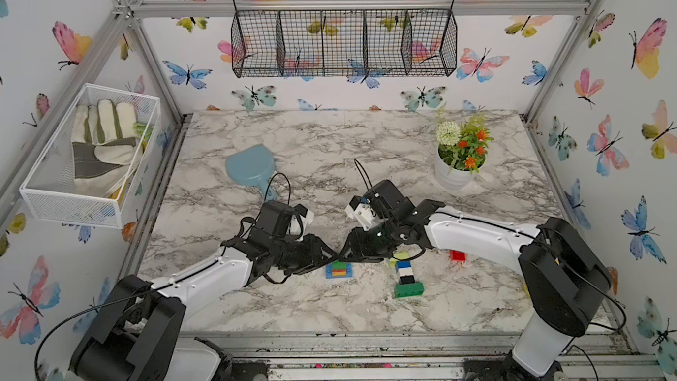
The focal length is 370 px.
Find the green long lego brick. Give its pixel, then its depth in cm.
(402, 291), 85.8 cm
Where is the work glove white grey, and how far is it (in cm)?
(105, 134), 78.6 cm
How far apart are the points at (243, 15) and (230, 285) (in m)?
0.675
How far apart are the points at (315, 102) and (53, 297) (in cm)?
84.2
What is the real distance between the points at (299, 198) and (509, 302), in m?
0.579
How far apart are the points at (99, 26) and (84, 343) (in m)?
0.744
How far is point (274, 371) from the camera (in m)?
0.769
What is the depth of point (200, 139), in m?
1.187
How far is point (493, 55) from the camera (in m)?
1.096
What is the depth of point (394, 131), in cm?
120.1
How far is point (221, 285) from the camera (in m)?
0.560
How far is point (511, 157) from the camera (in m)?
1.136
